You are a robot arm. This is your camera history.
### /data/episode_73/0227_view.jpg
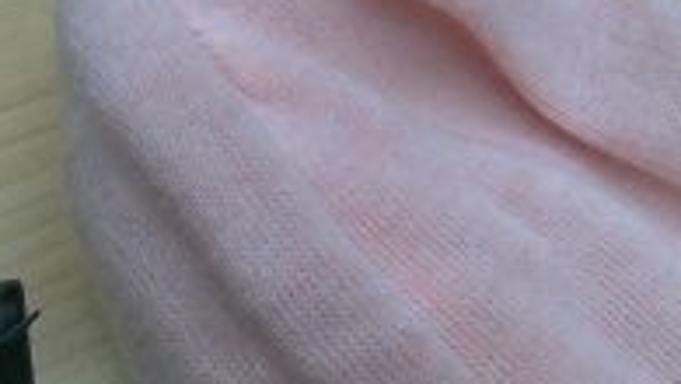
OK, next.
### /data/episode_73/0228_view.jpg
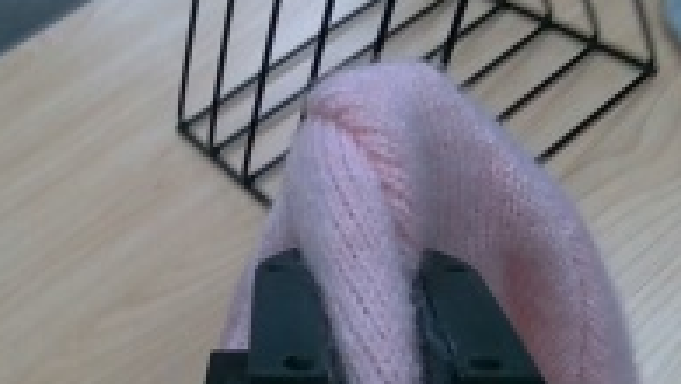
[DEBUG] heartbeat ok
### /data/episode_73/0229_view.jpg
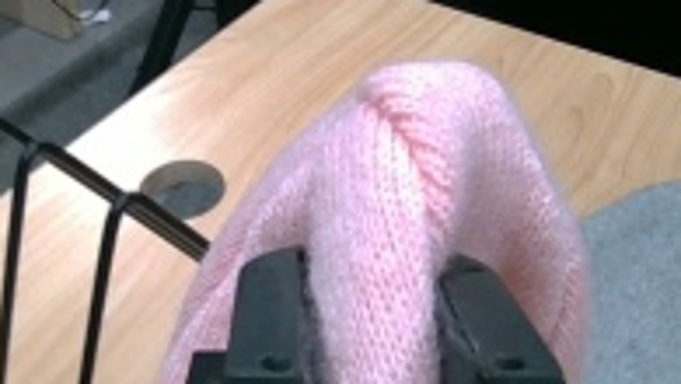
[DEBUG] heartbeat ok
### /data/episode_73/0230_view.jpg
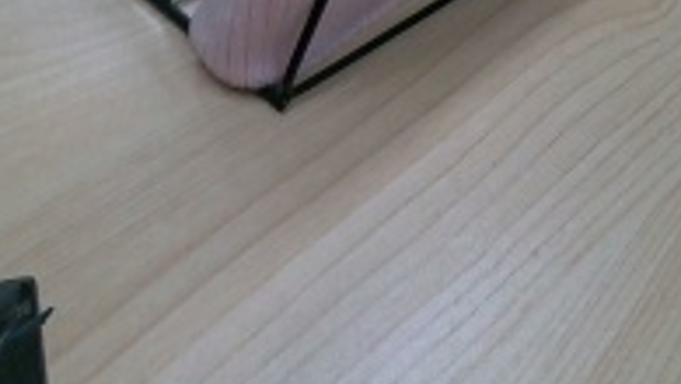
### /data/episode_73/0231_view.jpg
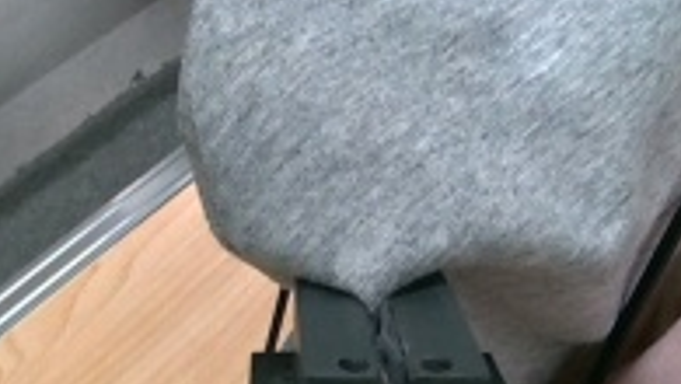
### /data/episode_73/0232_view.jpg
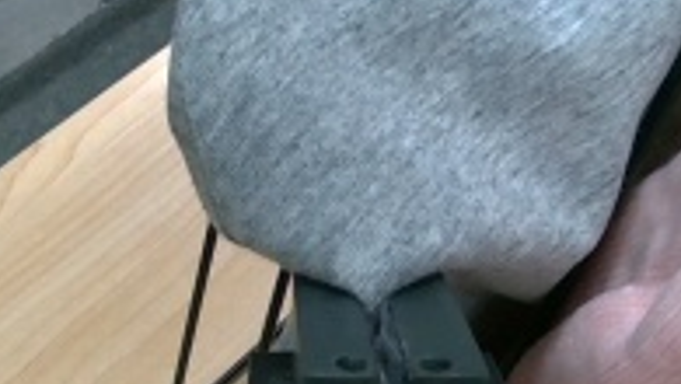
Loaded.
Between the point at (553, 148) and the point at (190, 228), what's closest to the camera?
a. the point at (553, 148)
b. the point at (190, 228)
a
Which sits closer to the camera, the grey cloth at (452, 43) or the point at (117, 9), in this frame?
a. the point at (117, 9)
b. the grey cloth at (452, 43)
b
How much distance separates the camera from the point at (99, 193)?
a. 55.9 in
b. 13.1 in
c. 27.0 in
b
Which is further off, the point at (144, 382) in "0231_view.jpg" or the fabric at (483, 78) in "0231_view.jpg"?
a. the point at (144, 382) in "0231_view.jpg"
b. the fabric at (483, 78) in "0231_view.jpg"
a
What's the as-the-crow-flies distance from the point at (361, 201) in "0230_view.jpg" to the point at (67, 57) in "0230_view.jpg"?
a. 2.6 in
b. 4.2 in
b
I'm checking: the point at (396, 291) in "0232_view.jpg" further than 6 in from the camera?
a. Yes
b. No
b
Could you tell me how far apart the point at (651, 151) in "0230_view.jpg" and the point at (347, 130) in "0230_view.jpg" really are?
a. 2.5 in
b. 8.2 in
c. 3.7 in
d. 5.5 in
c
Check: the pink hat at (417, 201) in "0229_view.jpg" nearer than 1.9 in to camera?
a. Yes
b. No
b
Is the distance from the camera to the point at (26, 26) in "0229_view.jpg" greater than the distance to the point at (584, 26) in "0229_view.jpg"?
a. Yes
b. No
a
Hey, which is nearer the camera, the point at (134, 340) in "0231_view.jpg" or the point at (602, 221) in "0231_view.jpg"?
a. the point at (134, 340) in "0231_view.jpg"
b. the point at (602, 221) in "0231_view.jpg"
b
